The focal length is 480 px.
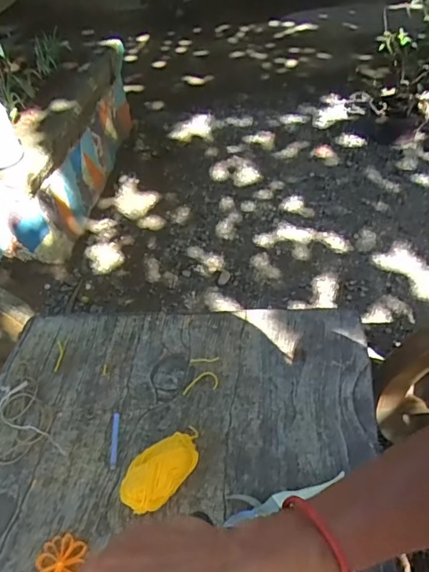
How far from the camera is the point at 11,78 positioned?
195.4cm

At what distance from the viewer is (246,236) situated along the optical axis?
83.04 inches

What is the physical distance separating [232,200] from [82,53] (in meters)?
0.99

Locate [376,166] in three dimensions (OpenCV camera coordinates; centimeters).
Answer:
(81.5, -60.5, 243.7)

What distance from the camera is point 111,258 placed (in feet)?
6.74

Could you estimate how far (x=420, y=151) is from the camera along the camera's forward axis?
2.52 metres

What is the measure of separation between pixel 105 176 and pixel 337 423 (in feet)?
6.48

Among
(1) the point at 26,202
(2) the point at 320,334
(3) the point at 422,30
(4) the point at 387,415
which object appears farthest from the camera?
(3) the point at 422,30

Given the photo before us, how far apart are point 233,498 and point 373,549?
1.217ft

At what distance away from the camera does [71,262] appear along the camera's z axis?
2039mm

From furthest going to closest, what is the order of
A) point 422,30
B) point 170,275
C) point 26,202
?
point 422,30 → point 170,275 → point 26,202

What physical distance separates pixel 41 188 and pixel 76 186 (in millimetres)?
263

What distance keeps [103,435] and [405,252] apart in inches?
63.58

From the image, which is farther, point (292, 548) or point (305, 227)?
point (305, 227)

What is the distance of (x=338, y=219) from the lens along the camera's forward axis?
6.956 feet

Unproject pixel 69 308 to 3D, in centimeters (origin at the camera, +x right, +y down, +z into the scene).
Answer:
(-58.8, 9.0, 190.3)

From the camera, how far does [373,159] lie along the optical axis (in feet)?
8.09

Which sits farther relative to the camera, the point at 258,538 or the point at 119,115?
the point at 119,115

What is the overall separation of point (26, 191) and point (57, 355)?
106.6 centimetres

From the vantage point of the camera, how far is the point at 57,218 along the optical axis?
1899mm

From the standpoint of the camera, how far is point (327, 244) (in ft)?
6.62

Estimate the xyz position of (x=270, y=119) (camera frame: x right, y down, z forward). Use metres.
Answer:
(0.328, -0.977, 2.814)

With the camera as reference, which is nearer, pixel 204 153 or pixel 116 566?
pixel 116 566
